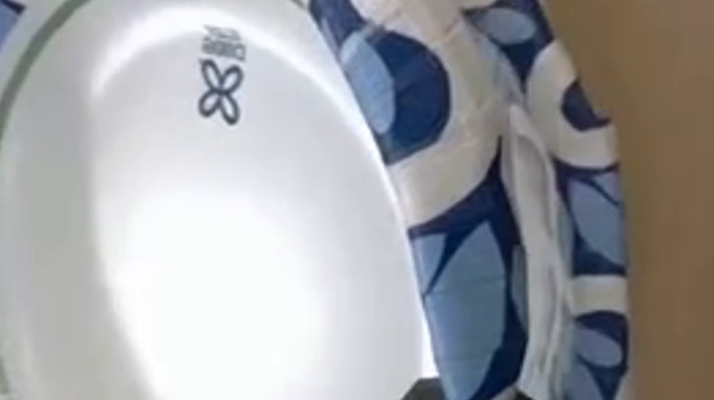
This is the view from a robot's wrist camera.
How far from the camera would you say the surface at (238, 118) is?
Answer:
0.157 m
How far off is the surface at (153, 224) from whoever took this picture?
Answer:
0.173 m
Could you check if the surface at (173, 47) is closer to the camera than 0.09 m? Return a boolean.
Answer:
False
